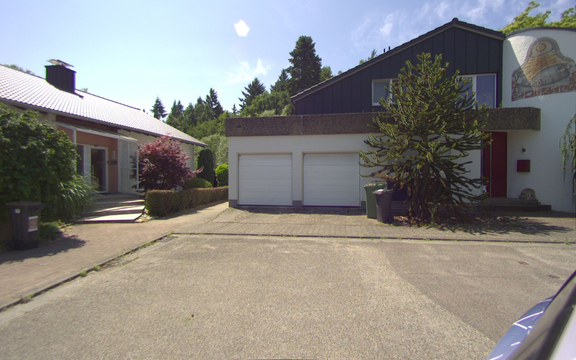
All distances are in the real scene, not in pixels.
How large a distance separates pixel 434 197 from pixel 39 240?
392 inches

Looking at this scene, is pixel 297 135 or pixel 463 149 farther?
pixel 297 135

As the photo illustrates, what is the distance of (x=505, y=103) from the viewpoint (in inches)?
469

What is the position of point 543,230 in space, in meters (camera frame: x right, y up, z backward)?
(6.30, -1.27, -7.23)

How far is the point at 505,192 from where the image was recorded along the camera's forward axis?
1165 cm

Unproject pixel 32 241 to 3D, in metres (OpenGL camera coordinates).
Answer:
(-5.10, -1.26, -6.04)

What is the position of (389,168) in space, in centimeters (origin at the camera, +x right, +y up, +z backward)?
(388, 30, -1095)

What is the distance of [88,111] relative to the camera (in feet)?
42.1

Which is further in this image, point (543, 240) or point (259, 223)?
point (259, 223)

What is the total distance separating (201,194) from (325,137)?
6.94m

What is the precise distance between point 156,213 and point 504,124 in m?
12.7

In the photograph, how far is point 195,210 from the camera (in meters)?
13.2

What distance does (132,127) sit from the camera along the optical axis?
14203 millimetres

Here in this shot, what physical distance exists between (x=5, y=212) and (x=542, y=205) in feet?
49.9

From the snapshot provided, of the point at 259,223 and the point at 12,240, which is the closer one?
the point at 12,240

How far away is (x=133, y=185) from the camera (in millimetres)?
14677

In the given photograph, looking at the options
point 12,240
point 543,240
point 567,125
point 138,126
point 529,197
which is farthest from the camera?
point 138,126

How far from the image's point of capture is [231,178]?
40.6 ft

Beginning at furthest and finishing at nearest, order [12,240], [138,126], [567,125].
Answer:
[138,126] → [567,125] → [12,240]

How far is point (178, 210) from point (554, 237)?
11948mm

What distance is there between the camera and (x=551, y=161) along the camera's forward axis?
10.5 m

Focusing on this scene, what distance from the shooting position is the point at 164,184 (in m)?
13.3

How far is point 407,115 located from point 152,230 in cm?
808
